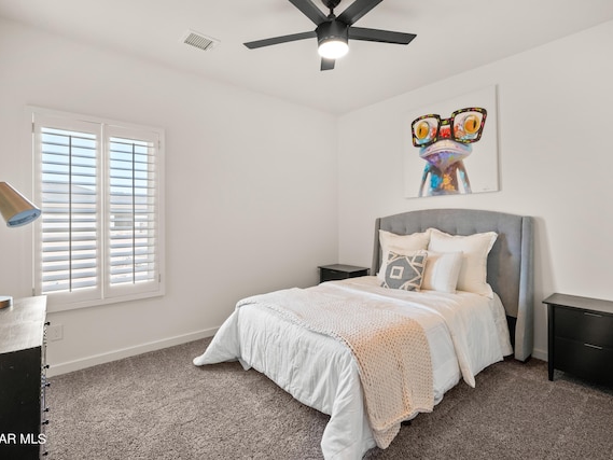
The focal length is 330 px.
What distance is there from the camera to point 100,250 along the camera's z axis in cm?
279

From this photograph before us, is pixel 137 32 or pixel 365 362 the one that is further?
pixel 137 32

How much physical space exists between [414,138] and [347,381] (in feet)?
9.31

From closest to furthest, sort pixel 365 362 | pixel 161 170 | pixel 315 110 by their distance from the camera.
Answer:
pixel 365 362 < pixel 161 170 < pixel 315 110

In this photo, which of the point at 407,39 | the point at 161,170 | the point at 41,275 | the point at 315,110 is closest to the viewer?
the point at 407,39

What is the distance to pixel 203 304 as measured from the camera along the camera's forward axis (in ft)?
11.3

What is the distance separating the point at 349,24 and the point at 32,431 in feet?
8.17

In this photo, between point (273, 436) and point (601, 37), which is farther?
point (601, 37)

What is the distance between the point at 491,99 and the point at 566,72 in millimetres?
558

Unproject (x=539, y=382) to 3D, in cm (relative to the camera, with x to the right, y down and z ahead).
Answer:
(171, 112, 240)

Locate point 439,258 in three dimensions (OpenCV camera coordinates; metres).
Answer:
(1.17, 0.25, 2.91)

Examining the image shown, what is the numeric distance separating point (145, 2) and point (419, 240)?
115 inches

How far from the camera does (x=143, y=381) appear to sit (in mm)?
2533

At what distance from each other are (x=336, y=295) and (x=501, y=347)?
1.41 meters

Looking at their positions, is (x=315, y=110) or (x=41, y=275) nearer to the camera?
(x=41, y=275)

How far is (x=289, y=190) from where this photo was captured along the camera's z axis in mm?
4094

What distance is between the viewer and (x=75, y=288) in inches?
106

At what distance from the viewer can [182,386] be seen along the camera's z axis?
2450mm

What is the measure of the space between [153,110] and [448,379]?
10.6 feet

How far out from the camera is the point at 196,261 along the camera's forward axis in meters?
3.38

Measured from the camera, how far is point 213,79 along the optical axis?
11.3 ft

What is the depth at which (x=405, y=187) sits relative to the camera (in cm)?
374

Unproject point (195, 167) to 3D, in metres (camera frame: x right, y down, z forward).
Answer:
(-1.10, -0.62, 3.35)
